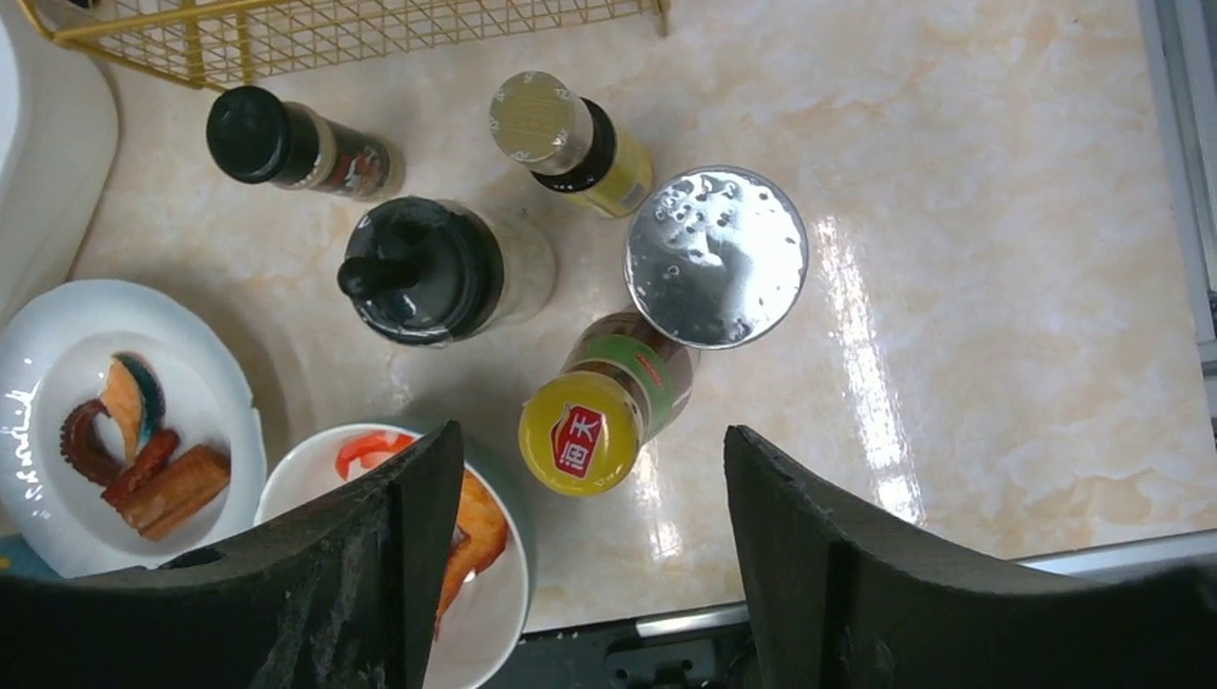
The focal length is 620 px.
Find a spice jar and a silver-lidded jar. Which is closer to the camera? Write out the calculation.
Spice jar: pixel (280, 141), depth ~ 26.3 cm
Silver-lidded jar: pixel (715, 257), depth ~ 19.1 cm
Compare the depths: 19.1 < 26.3
Closer to the camera: silver-lidded jar
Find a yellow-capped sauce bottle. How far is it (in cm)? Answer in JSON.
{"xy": [581, 428], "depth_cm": 16.4}
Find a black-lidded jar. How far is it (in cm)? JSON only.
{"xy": [422, 267], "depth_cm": 24.6}
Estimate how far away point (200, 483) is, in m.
0.383
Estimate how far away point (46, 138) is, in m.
0.334
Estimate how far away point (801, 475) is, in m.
0.108
